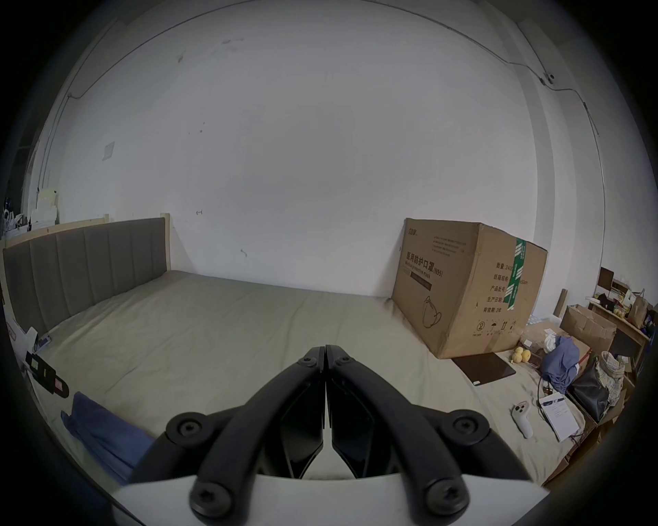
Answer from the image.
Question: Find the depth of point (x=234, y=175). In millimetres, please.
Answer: 979 mm

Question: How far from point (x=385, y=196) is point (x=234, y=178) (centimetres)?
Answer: 88.1 cm

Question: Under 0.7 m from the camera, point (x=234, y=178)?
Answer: no

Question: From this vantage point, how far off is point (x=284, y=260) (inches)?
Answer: 43.5 in

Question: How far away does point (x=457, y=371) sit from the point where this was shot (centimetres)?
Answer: 50.8 cm

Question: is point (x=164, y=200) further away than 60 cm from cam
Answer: yes

